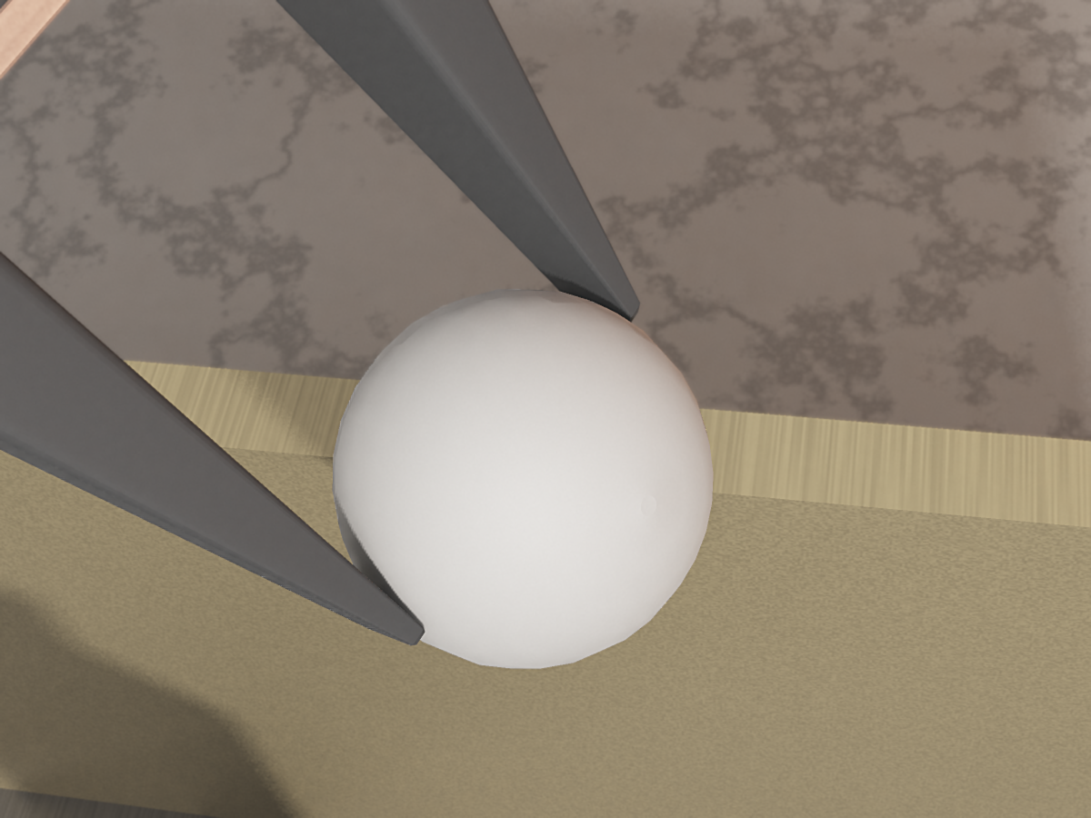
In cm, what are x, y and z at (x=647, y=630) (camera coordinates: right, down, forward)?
(2.4, 5.3, 38.4)

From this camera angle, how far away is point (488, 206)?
280 millimetres

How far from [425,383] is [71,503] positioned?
153 mm

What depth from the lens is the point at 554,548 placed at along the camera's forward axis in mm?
252

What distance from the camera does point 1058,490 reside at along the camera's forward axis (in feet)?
1.042

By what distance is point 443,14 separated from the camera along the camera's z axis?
0.247 meters

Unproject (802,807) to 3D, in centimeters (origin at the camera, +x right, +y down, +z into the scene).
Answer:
(7.5, 11.6, 46.8)

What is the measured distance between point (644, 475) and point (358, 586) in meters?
0.049

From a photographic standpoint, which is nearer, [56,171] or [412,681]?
[412,681]

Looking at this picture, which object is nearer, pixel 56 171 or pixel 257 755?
pixel 257 755

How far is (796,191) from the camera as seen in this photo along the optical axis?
163.0 cm

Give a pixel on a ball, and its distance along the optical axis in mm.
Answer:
(524,477), 250 mm

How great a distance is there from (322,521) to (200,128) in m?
1.473

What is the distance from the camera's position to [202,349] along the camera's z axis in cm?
159.3

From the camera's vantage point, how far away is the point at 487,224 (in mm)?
1645

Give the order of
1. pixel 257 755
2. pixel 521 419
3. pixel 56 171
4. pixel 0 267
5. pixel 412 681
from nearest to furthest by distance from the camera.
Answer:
1. pixel 0 267
2. pixel 521 419
3. pixel 412 681
4. pixel 257 755
5. pixel 56 171

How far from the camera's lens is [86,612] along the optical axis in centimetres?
43.3

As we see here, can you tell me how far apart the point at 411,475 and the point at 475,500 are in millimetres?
12
